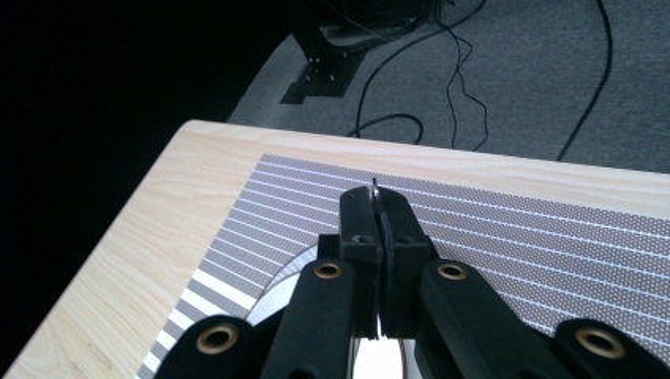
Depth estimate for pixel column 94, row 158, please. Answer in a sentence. The distance between the lens and pixel column 94, row 158 is 81.0 cm.
